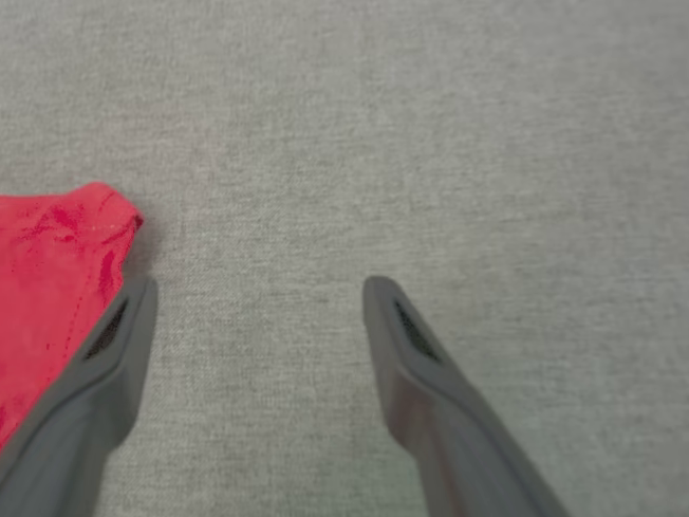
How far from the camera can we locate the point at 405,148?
0.182m

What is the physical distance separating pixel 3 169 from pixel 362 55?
14.3 centimetres

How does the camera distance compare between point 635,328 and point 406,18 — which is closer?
point 635,328

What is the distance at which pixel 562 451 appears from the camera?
0.150m

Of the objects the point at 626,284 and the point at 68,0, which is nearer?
the point at 626,284

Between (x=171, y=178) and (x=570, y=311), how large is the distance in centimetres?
13.4

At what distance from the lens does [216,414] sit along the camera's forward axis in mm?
148

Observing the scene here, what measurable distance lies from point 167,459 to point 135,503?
0.050 ft

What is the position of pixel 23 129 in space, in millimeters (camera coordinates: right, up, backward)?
(-126, 51, -184)

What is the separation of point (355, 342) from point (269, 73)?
10.7 cm

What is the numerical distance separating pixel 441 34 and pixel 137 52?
12.0 centimetres

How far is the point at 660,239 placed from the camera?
0.569 feet

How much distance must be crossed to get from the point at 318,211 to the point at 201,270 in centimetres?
4.3

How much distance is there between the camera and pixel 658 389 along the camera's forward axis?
0.158m

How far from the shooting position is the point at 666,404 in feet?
0.513

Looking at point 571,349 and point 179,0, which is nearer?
point 571,349

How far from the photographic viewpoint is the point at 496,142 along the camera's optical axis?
184mm

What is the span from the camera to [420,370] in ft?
0.276

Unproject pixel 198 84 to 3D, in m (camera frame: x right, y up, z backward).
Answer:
(-0.056, 0.068, -0.192)

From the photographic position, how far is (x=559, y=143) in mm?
185

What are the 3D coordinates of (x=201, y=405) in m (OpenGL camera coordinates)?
(-0.042, -0.044, -0.149)
